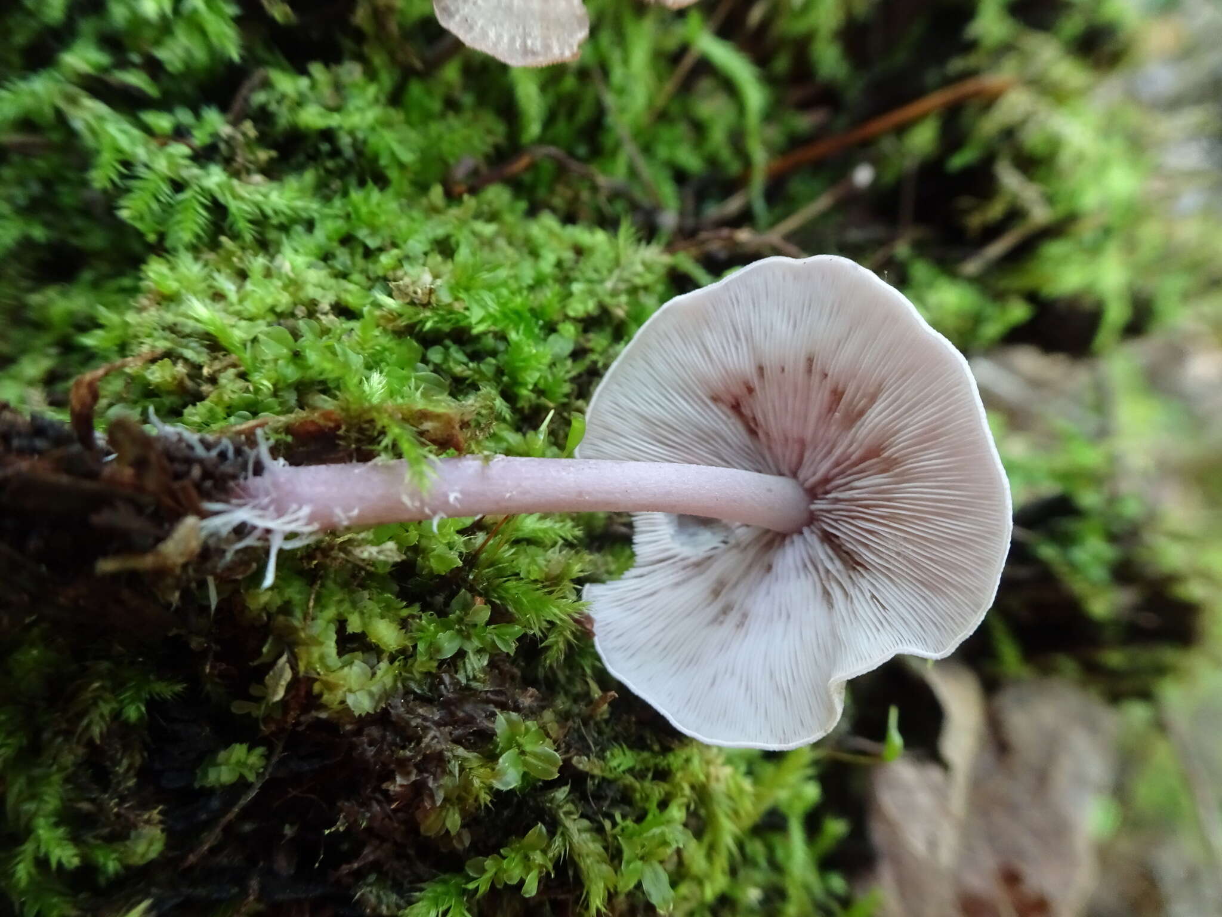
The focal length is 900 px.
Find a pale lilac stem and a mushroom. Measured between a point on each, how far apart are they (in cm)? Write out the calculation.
Pale lilac stem: pixel (529, 491), depth ~ 6.8 cm
Mushroom: pixel (748, 500), depth ~ 7.6 cm
Offset in the image plane ~ 1.8 cm
Depth offset = 7.6 - 6.8 = 0.8 cm
Distance = sqrt(offset in the image plane**2 + depth offset**2) = sqrt(1.8**2 + 0.8**2) = 2.0 cm
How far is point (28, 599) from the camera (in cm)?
5.9
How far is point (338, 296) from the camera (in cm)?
7.7
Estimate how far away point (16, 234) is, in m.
0.082
